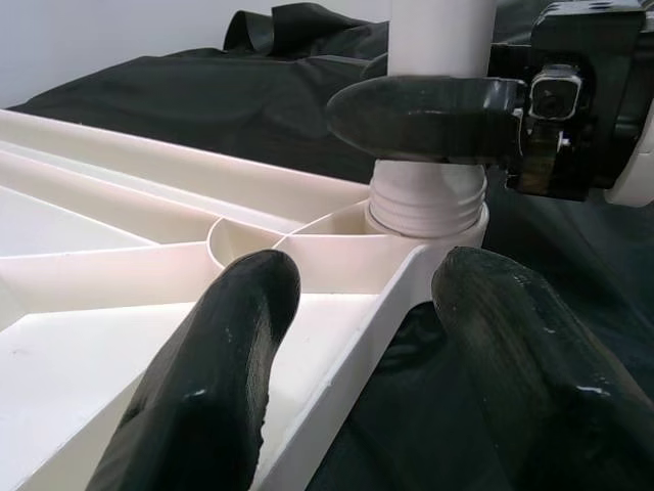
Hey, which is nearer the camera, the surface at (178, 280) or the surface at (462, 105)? surface at (462, 105)
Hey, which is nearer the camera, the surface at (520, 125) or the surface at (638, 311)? surface at (520, 125)
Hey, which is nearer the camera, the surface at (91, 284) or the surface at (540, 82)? surface at (540, 82)
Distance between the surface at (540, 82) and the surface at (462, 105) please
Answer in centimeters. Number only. 2.1
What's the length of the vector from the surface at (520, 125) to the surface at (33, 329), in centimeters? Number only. 21.2
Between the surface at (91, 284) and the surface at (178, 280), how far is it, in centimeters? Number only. 4.2
